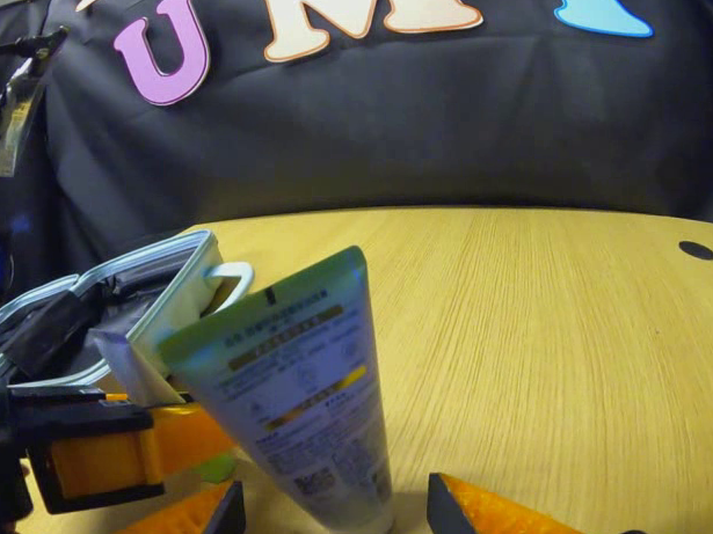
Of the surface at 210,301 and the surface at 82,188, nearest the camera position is the surface at 210,301.
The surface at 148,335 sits 0.263 metres from the camera.
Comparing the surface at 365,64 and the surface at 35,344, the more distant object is the surface at 365,64.
